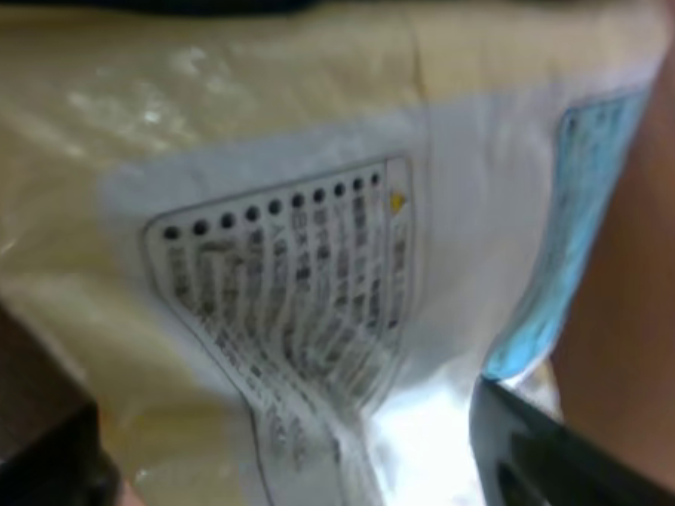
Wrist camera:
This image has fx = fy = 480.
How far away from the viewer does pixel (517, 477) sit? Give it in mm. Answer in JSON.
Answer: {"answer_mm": 85}
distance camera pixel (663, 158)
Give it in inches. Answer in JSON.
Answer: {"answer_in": 6}
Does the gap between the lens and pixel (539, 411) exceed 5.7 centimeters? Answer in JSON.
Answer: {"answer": true}
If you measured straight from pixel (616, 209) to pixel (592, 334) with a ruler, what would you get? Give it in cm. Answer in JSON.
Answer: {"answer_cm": 4}
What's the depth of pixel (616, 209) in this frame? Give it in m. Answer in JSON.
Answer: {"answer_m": 0.16}
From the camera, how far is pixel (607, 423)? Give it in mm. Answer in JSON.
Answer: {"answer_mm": 206}
